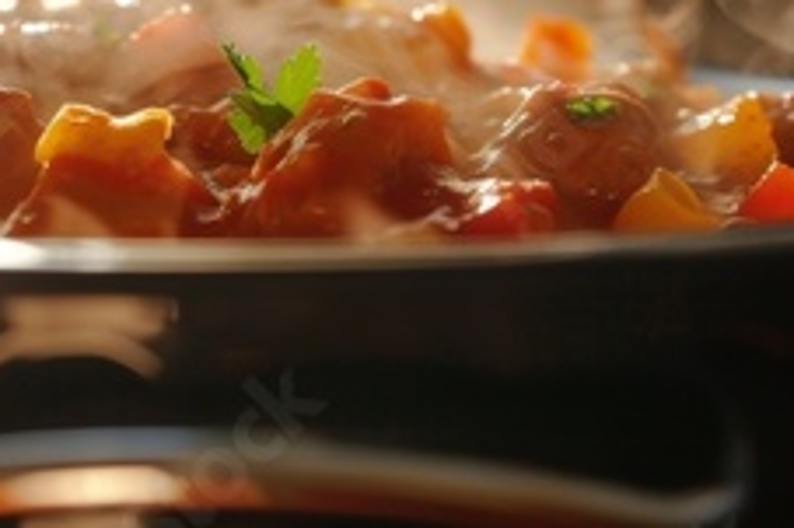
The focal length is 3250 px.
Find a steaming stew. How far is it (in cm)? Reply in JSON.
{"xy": [173, 127], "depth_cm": 59.1}
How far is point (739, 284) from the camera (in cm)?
46.8
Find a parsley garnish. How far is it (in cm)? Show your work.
Position in the image: (271, 99)
Opposite edges: (236, 134), (313, 47)
Span in pixels = √((313 - 236)² + (134 - 47)²) = 116 px
Actual span ≈ 2.1 cm
Depth = focal length × actual span / span in pixels = 3250 × 2.1 / 116 = 58.8 cm
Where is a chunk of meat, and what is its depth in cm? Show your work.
Position in the image: (351, 166)
Opposite edges: (236, 201), (445, 138)
Span in pixels = √((445 - 236)² + (201 - 138)²) = 218 px
Actual span ≈ 3.6 cm
Depth = focal length × actual span / span in pixels = 3250 × 3.6 / 218 = 53.7 cm
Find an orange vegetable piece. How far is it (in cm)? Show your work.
Position in the image: (110, 176)
Opposite edges: (40, 176), (208, 190)
Span in pixels = √((208 - 40)² + (190 - 176)²) = 169 px
Actual span ≈ 2.8 cm
Depth = focal length × actual span / span in pixels = 3250 × 2.8 / 169 = 53.8 cm
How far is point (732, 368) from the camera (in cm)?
47.3
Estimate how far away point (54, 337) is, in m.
0.462
